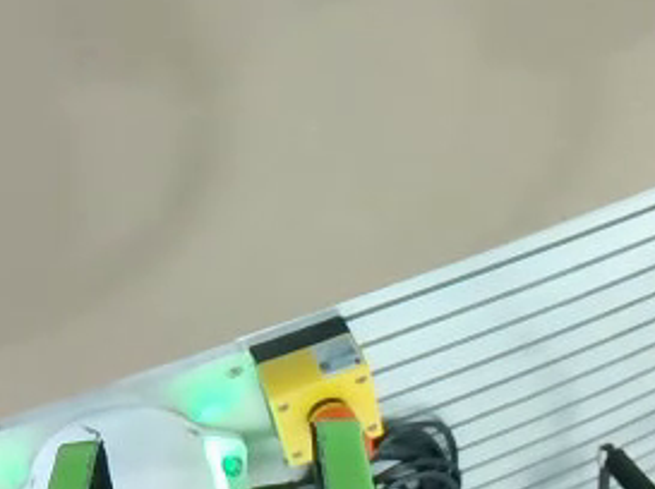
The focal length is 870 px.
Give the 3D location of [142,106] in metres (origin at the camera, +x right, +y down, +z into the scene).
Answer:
(-0.079, -0.060, 0.367)

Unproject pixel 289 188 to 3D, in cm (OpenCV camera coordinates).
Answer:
(-1.8, -2.7, 41.0)

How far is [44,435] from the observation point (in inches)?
23.71

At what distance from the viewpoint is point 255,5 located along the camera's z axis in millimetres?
361

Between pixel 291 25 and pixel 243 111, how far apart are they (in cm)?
4.4

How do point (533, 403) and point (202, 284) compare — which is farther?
point (533, 403)

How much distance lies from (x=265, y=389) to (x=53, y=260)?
24.7cm

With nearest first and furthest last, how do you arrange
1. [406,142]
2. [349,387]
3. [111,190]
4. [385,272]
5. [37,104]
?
1. [37,104]
2. [111,190]
3. [406,142]
4. [385,272]
5. [349,387]

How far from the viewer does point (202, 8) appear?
354 millimetres

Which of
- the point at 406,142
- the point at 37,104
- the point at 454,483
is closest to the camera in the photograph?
the point at 37,104

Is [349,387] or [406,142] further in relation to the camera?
[349,387]

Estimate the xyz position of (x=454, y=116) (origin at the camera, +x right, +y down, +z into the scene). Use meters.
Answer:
(0.063, -0.062, 0.420)

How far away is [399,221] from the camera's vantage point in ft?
1.440

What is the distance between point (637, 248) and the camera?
2.297ft

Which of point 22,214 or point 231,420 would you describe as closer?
point 22,214

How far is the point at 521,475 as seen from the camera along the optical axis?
0.807m

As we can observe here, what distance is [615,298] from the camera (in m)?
0.721

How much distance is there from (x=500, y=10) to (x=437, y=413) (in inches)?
16.23

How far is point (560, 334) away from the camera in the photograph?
72.1 centimetres

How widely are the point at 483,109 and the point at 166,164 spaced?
0.514 feet

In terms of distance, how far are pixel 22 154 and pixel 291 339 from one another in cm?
30.7

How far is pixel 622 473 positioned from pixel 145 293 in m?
0.497

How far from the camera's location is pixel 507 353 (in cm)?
71.3
